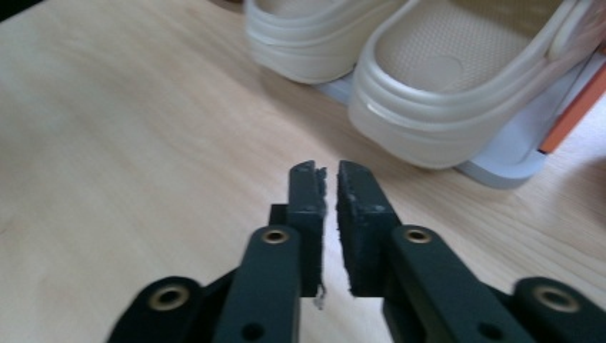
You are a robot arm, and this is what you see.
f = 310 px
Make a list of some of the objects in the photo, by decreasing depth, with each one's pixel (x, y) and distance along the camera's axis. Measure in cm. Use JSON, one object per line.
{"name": "white clog shoe", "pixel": [312, 42], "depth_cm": 19.7}
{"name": "white clog shoe", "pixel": [438, 79], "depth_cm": 18.4}
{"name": "orange object", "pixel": [595, 89], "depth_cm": 16.3}

